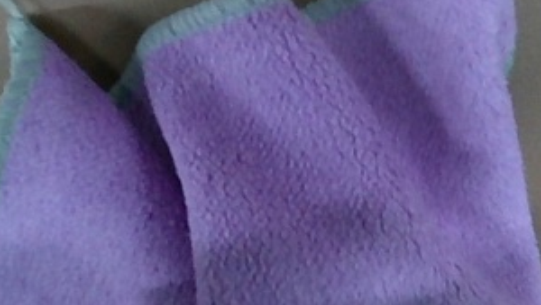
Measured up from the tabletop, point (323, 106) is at 1.6 cm.
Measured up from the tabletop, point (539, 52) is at 0.0 cm.
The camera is 16.5 cm above the tabletop.
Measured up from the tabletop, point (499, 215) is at 2.1 cm.
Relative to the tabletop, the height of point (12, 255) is 2.4 cm.
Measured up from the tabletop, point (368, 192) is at 2.3 cm.
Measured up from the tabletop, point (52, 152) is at 2.0 cm.
